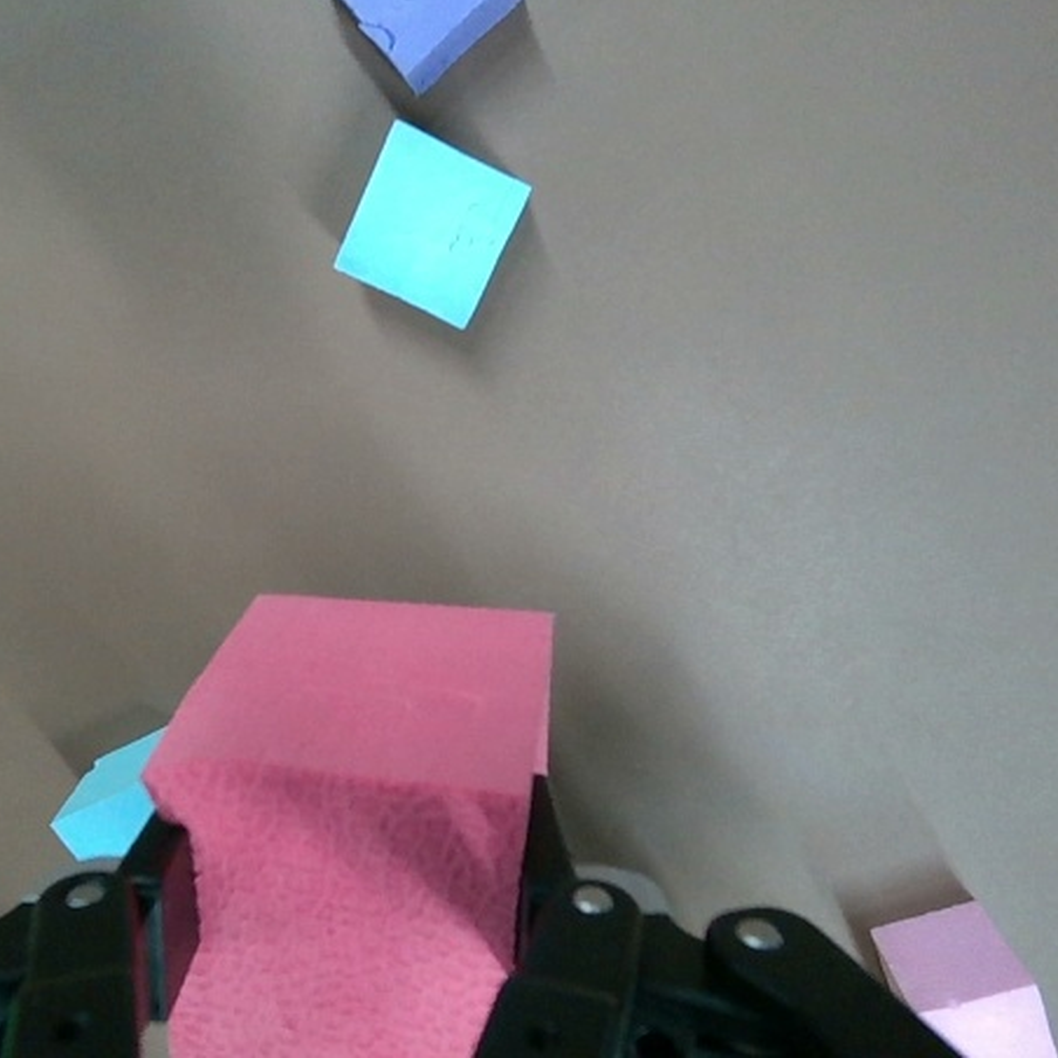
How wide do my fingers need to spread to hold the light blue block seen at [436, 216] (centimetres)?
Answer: 6 centimetres
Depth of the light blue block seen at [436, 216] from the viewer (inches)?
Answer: 14 inches
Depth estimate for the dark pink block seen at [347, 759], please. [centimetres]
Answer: 13 centimetres
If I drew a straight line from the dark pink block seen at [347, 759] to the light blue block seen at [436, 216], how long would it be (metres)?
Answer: 0.27 metres
